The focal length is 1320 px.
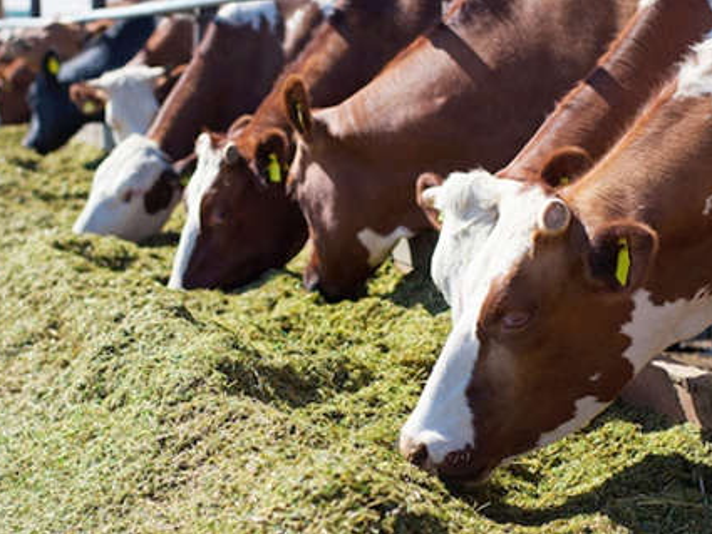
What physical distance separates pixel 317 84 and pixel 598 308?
3655 millimetres

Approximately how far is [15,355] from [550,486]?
2.78 m

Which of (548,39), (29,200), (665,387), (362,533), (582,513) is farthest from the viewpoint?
(29,200)

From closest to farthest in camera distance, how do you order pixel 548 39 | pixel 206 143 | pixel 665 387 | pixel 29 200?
pixel 665 387 < pixel 548 39 < pixel 206 143 < pixel 29 200

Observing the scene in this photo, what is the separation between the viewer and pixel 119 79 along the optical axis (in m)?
10.4

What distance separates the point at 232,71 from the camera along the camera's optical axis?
904 centimetres

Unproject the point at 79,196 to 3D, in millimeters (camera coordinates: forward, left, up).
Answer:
(10610, 2234, 569)

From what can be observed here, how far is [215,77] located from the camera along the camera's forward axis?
9.04 meters

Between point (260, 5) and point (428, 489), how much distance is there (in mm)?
6209

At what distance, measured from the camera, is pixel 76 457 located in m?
4.32

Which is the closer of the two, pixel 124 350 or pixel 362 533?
pixel 362 533

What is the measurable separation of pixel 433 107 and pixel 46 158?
7946 millimetres

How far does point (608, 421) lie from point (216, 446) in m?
1.46

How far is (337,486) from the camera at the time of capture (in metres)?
3.14

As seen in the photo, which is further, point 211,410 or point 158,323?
point 158,323

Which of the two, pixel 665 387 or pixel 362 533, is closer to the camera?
pixel 362 533

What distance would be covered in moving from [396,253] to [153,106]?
167 inches

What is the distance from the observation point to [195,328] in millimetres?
4997

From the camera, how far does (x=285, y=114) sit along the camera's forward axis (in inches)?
278

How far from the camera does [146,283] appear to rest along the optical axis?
618 cm

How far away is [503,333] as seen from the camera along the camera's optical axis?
12.8 ft

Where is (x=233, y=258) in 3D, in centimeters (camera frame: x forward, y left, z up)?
(699, 65, 4)

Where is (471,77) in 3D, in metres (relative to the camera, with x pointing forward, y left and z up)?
(5.97, -0.52, 0.85)
